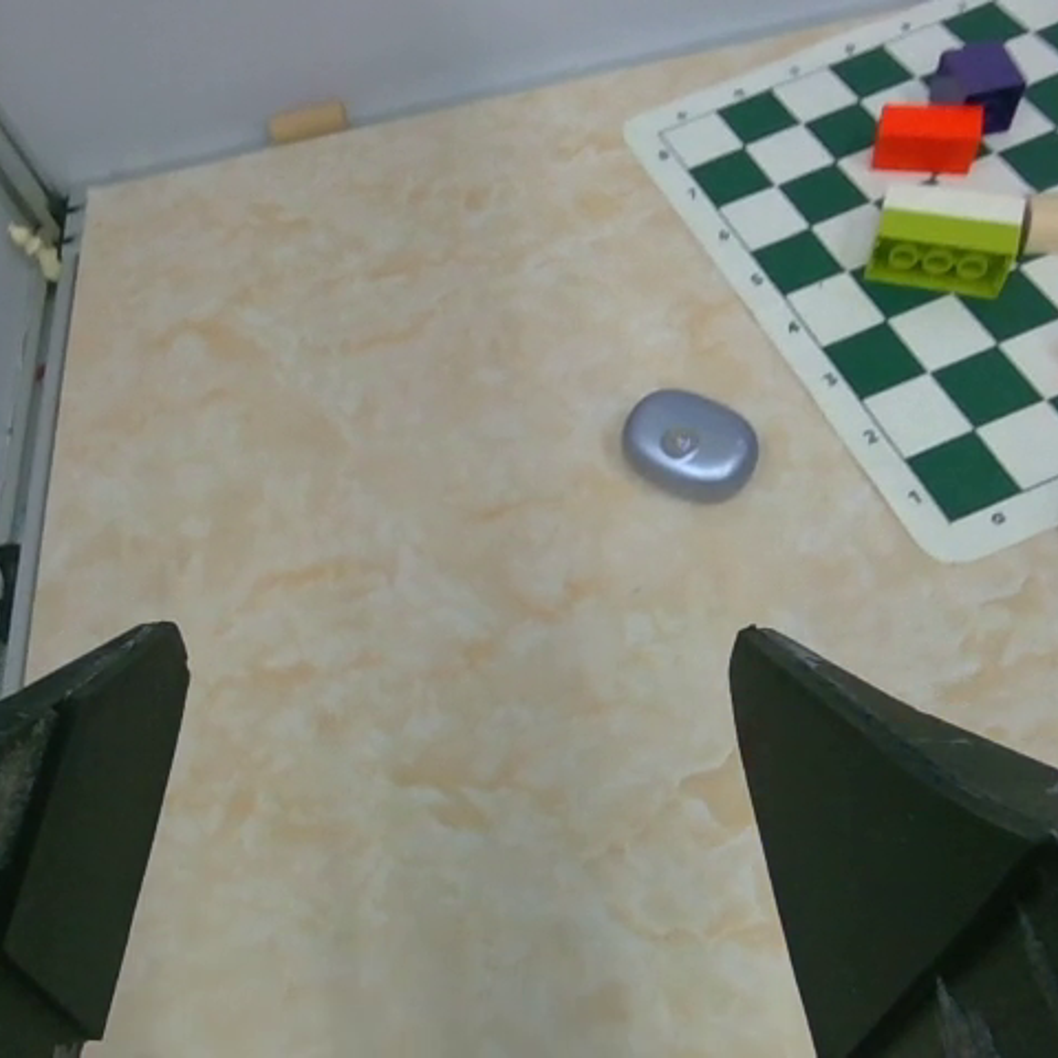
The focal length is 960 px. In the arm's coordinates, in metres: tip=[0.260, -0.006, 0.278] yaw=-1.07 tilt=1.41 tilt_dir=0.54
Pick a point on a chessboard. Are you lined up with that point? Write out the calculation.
Chessboard: pixel (988, 439)
Spot straight below the gripper: (578, 917)
Offset right in the picture ~ 0.203 m
Offset up in the picture ~ 0.201 m
Picture right, in the arm's axes = (cos(yaw), sin(yaw)) = (cos(-1.07), sin(-1.07)) = (0.480, -0.877)
Picture up, in the arm's axes = (-sin(yaw), cos(yaw)) = (0.877, 0.480)
Move = offset right * picture right + offset up * picture up = 0.203 * (0.480, -0.877) + 0.201 * (0.877, 0.480) = (0.274, -0.082) m
Target = tip + move = (0.260, -0.006) + (0.274, -0.082) = (0.534, -0.088) m
Length of the move = sqrt(0.274**2 + (-0.082)**2) = 0.286 m
Lined up (within 0.02 m)? 0.286 >= 0.02, so no
